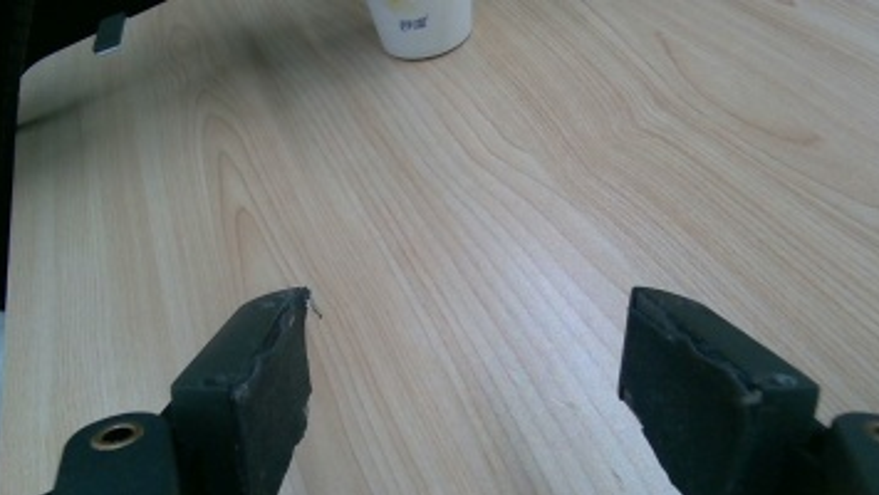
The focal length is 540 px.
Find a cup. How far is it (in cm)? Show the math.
Pixel: (422, 25)
Edge pixels: (377, 29), (469, 29)
Size in pixels = 469 - 377 = 92 px
Physical size ≈ 5.0 cm
Distance = focal length × physical size / size in pixels = 540 × 5.0 / 92 = 29.3 cm
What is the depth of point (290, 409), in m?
0.088
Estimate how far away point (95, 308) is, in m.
0.250
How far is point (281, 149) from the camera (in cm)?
28.3
